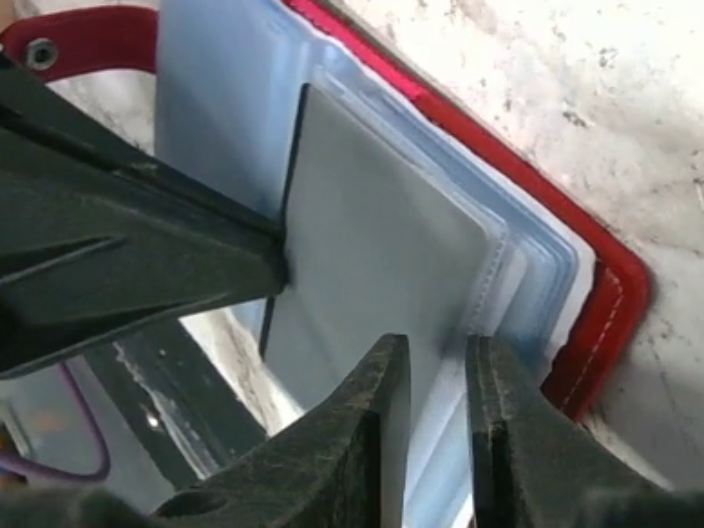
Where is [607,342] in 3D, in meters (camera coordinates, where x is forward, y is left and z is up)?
(0.128, -0.043, -0.013)

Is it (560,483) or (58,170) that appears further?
(58,170)

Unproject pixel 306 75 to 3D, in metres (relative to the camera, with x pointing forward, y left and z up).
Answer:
(0.172, 0.009, 0.041)

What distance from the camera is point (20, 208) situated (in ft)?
0.603

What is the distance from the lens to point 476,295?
0.144m

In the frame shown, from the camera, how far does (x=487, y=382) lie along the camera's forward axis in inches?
4.52

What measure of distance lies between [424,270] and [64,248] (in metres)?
0.085

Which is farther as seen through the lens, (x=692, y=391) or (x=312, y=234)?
(x=312, y=234)

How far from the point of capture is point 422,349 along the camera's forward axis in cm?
16.3

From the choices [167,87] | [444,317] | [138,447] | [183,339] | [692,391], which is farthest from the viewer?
[138,447]

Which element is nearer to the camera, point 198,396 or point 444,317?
point 444,317

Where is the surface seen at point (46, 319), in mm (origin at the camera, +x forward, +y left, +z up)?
(204, 73, -13)

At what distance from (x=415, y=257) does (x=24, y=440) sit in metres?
0.746

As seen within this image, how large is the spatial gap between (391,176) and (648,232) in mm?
55

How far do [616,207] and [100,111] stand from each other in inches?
9.72

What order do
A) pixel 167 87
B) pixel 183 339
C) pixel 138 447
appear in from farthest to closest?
pixel 138 447 → pixel 183 339 → pixel 167 87

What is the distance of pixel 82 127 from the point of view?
188 mm

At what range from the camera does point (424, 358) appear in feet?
0.536

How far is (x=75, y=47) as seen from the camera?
220mm

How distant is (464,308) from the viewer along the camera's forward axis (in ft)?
0.487

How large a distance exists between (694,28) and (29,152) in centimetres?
13.7

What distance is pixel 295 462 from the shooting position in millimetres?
87

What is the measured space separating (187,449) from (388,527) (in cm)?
27.5
